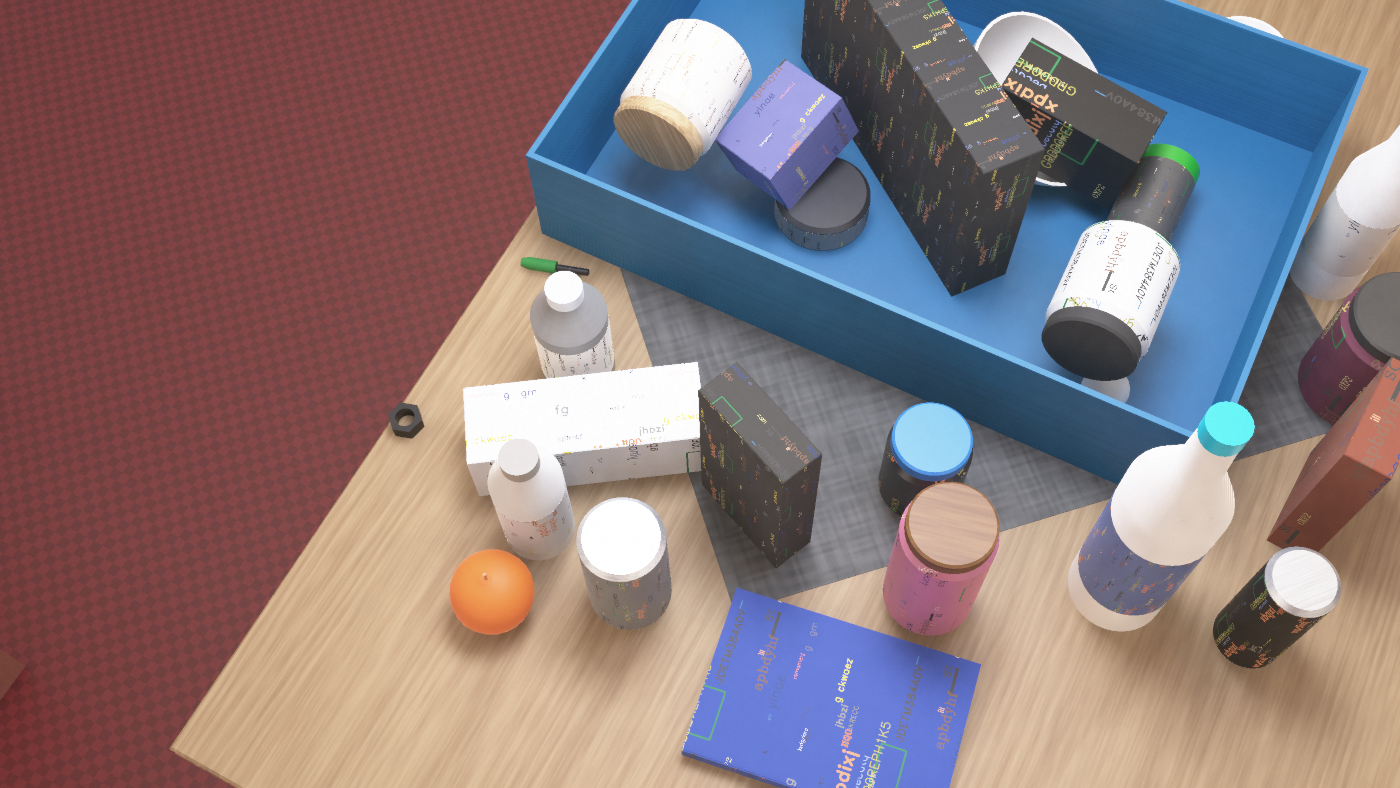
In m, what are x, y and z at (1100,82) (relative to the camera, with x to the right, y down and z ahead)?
(0.344, -0.267, 1.266)

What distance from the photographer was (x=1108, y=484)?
47.97 inches

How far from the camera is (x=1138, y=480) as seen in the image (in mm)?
1002

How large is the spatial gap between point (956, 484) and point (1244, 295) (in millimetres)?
408

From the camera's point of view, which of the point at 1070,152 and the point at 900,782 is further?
the point at 1070,152

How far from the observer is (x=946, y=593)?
1.067 m

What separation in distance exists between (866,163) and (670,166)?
7.92 inches

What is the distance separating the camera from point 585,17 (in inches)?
93.19

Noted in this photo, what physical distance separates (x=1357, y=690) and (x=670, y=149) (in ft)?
2.290

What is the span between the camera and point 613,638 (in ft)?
3.831

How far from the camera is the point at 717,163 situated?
1368mm

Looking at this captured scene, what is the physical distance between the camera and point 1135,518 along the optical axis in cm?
100.4

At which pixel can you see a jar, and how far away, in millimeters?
(682, 94), 1221 millimeters

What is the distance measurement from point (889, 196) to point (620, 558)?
468 millimetres

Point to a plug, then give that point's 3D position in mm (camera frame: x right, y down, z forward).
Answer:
[550,266], at (-133, -113, 1311)

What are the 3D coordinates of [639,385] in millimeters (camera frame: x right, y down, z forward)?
(-49, -7, 1192)

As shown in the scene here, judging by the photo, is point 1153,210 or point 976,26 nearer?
point 1153,210

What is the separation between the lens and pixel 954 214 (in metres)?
1.218

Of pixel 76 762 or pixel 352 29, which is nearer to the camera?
pixel 76 762
